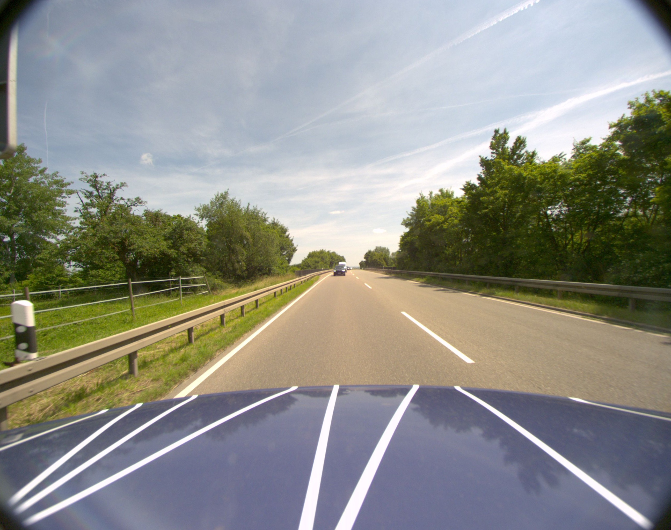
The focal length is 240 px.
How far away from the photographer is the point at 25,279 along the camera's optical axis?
23.0m

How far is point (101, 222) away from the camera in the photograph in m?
12.9

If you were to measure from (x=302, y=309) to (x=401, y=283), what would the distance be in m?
12.1

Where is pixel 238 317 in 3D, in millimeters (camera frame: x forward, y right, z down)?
(8164, -3424, 1732)

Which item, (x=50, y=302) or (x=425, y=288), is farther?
(x=50, y=302)

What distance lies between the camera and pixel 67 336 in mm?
7534

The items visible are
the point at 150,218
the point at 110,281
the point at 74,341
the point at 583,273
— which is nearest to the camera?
the point at 74,341

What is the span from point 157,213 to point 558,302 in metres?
23.3

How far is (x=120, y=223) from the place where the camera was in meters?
12.7

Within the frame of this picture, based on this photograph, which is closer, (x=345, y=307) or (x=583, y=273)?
(x=345, y=307)

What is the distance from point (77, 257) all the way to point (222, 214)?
8.88 m

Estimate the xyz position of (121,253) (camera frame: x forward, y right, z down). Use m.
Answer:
(14.74, -13.49, -0.87)

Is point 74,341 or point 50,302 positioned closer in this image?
point 74,341

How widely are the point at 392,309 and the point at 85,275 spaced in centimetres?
2765

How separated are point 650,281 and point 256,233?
73.1 feet

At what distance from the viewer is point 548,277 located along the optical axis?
12506mm

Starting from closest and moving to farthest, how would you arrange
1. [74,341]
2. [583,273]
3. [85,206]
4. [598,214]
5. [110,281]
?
[74,341] < [598,214] < [583,273] < [85,206] < [110,281]

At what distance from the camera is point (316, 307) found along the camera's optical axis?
377 inches

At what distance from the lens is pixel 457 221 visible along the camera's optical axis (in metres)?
20.5

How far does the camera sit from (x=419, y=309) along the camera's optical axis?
27.5 ft

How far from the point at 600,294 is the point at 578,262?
5.07 m

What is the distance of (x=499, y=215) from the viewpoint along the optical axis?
14.8 meters

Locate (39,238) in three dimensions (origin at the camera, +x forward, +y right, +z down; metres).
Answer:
(24.31, -30.64, -2.95)
